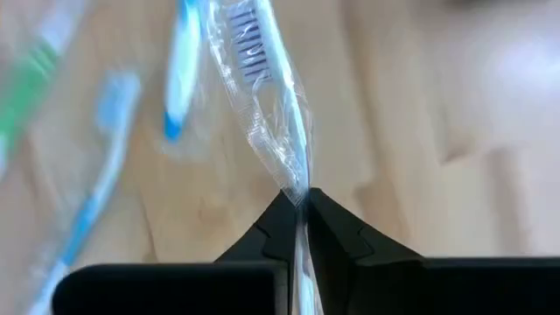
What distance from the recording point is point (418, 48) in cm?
16.6

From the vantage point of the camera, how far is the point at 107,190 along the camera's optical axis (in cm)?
15.8

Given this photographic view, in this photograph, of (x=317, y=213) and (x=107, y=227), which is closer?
(x=317, y=213)

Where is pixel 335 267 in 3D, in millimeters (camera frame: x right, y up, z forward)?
(14, -28, 70)

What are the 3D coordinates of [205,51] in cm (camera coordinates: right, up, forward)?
(-4.0, 5.7, 15.5)

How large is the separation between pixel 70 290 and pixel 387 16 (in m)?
0.18

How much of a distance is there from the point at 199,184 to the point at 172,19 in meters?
0.09

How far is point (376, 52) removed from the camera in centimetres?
16.4

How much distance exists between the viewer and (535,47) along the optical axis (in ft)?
0.56

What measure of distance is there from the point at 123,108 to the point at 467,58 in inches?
7.89

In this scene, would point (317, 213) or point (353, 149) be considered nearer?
point (317, 213)

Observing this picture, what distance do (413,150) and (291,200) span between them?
0.363 ft

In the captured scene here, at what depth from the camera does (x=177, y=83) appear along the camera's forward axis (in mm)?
154

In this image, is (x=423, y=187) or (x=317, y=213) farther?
(x=423, y=187)

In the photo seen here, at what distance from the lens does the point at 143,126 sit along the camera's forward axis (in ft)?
0.51

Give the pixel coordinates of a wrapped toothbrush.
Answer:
(267, 105)

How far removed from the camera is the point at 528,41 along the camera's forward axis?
16.9 centimetres

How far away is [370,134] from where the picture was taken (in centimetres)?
16.8
